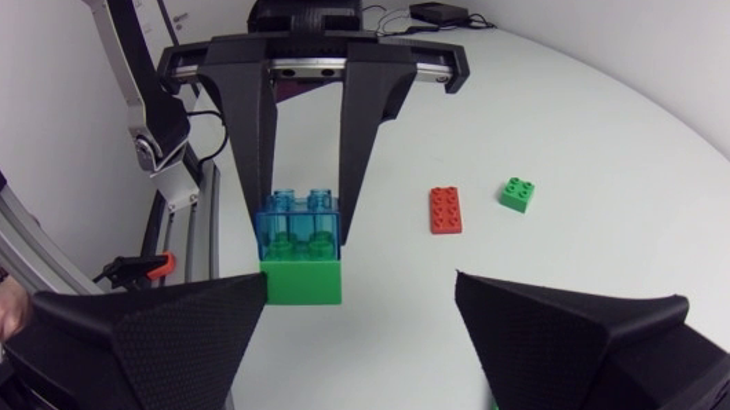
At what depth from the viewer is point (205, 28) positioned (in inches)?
84.36

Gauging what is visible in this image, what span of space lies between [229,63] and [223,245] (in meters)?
0.308

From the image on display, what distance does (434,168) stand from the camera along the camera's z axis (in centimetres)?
40.5

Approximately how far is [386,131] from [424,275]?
272mm

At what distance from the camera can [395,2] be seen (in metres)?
1.407

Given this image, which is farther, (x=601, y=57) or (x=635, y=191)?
(x=601, y=57)

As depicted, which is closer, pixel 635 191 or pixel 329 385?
pixel 329 385

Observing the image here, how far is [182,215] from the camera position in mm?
373

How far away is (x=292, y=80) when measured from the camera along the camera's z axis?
153 mm

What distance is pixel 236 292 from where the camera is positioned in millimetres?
88

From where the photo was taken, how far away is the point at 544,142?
1.317 ft

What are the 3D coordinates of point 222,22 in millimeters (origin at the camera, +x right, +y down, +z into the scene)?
(-1231, -1567, 2166)

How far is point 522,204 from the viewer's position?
1.033ft

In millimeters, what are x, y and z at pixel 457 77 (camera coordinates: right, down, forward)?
(48, -65, 146)

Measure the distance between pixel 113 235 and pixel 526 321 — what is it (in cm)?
187.0

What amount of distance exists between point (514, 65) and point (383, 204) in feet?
1.693

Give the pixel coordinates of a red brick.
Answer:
(446, 208)

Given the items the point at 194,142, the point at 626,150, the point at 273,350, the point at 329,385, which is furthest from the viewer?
the point at 194,142

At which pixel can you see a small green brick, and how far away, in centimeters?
(515, 191), 32.2 centimeters

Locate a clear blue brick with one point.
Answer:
[298, 223]
